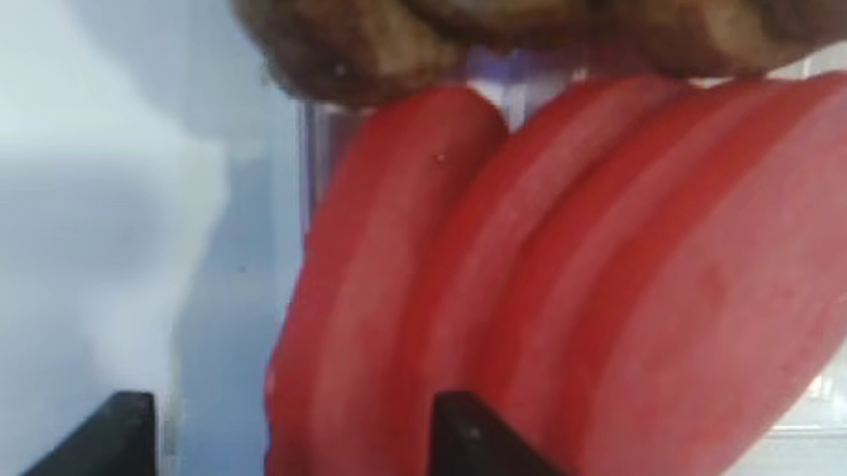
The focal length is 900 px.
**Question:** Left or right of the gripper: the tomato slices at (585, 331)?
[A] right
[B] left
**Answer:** [A] right

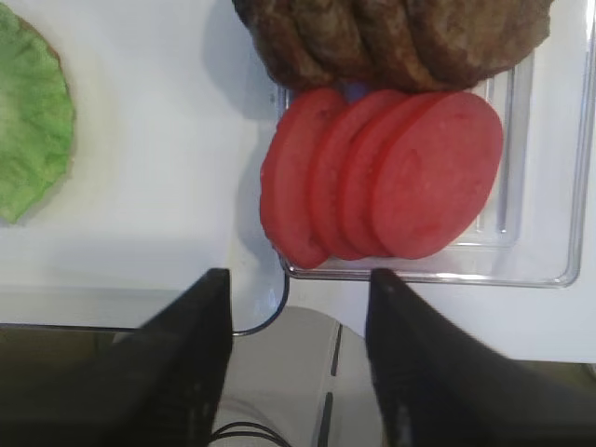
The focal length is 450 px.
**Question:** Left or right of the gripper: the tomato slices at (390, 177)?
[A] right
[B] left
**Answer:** [A] right

